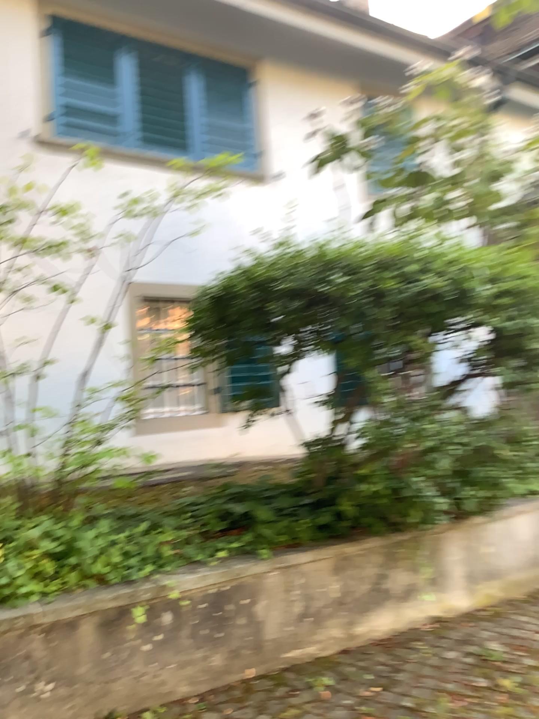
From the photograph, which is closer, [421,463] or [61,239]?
[61,239]

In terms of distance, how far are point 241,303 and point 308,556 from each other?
4.13 ft

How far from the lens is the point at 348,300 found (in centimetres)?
254

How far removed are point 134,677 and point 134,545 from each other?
0.53 m

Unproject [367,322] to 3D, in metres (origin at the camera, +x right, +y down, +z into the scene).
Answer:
(0.43, -0.12, 2.56)

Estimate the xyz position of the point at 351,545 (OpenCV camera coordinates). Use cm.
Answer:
(42, 98, 304)

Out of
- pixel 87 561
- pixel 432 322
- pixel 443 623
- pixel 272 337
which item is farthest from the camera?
pixel 443 623

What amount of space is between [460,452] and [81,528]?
6.02 ft

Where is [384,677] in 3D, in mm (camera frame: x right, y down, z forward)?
(510, 1424, 2613)

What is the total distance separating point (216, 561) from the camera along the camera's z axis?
2691 mm

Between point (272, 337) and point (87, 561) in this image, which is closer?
point (87, 561)

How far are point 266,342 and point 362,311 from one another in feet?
1.82

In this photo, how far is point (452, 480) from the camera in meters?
2.92

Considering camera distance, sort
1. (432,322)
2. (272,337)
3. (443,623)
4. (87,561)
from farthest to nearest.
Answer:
(443,623)
(272,337)
(432,322)
(87,561)

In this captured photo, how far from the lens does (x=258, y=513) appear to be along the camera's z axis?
3.12 meters

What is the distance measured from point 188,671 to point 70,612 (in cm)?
60

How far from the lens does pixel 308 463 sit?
3129mm

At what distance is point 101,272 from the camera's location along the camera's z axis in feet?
10.1

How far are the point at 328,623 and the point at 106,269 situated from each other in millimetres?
2090

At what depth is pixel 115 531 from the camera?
284 centimetres

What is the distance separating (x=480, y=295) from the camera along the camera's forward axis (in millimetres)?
2672

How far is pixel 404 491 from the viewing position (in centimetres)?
277

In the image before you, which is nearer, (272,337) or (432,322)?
(432,322)
